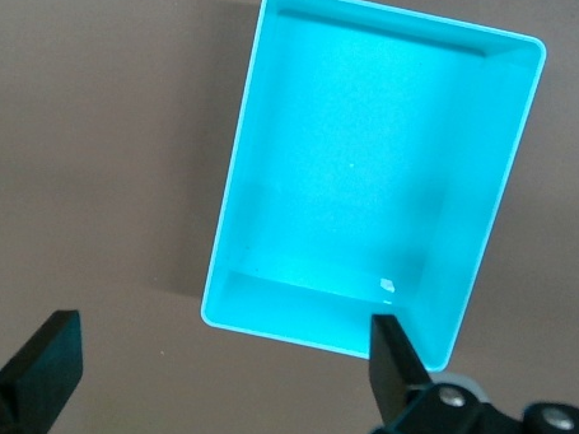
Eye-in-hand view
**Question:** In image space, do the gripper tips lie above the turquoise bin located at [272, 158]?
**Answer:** no

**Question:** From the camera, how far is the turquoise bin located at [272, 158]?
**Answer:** 54.0 cm

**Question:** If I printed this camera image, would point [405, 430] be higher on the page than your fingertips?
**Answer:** no

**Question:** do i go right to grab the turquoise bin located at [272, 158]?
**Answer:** yes

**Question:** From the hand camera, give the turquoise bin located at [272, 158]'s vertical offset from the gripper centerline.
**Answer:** up by 0.2 cm

